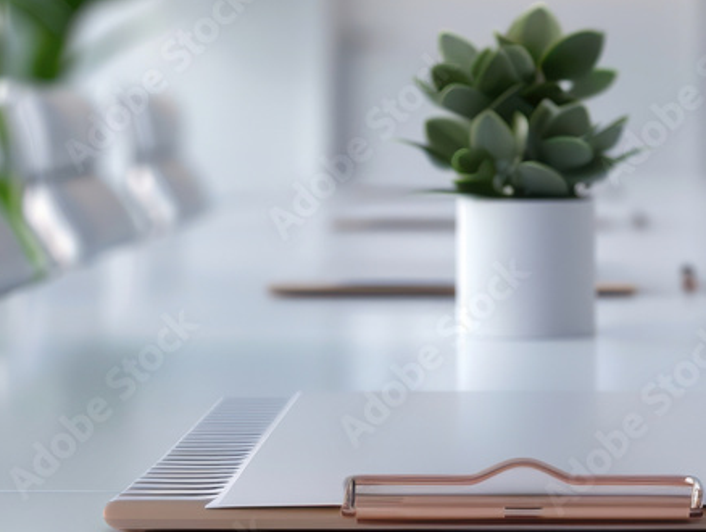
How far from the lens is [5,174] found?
4336 mm

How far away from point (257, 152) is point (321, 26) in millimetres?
633

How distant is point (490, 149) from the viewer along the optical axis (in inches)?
45.5

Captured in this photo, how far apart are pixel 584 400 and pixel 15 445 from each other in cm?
32

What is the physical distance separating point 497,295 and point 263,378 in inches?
9.6

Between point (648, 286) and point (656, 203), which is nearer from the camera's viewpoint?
point (648, 286)

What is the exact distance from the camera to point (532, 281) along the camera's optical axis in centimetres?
120

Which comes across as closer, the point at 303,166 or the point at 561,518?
the point at 561,518

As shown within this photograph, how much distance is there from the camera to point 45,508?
2.33 feet

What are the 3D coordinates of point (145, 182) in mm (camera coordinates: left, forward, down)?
(505, 3644, -206)

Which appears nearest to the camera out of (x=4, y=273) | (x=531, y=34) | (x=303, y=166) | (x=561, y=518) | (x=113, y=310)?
(x=561, y=518)

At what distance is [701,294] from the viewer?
59.0 inches

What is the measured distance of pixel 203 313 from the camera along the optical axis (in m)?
1.40

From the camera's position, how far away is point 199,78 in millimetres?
6069

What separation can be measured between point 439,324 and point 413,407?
50 cm

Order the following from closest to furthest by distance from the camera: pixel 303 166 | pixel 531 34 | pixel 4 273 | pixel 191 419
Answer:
pixel 191 419 < pixel 531 34 < pixel 4 273 < pixel 303 166

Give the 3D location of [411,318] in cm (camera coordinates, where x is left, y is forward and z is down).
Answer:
(-5, 135, 5)

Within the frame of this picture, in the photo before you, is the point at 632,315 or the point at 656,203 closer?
the point at 632,315

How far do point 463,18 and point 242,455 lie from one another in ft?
17.0

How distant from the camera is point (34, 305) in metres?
1.49

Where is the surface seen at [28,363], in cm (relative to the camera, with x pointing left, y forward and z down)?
(24, 114, 7)

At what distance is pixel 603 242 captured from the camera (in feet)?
6.76

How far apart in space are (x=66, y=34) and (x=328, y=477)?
486cm
